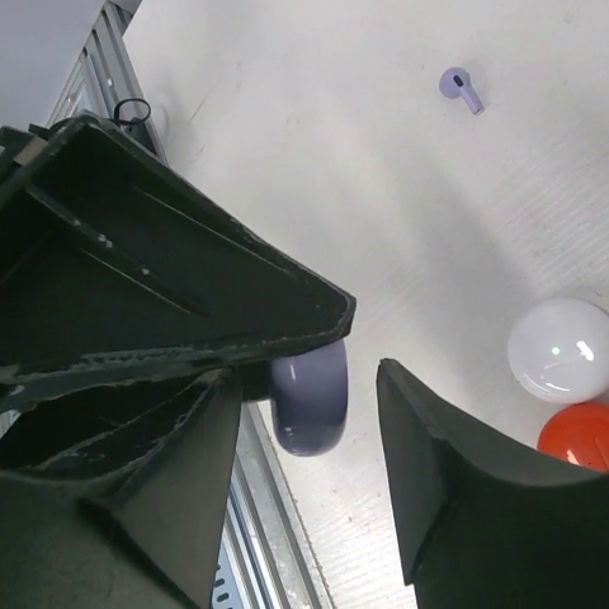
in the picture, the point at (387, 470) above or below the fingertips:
below
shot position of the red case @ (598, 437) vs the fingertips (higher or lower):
lower
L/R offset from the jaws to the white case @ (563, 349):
right 11 centimeters
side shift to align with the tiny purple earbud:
right 8 centimeters
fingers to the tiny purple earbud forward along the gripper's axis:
19 centimeters
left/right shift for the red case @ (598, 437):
right 12 centimeters
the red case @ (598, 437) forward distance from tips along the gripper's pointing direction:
1 centimeter
